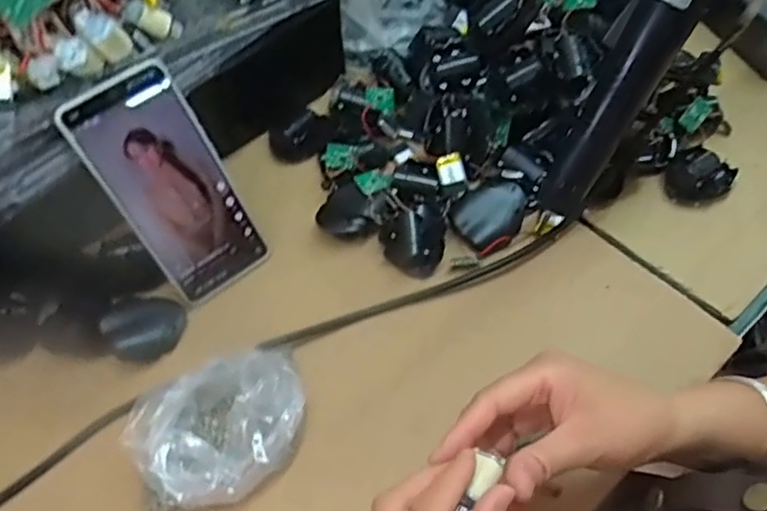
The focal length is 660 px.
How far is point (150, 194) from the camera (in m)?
0.468
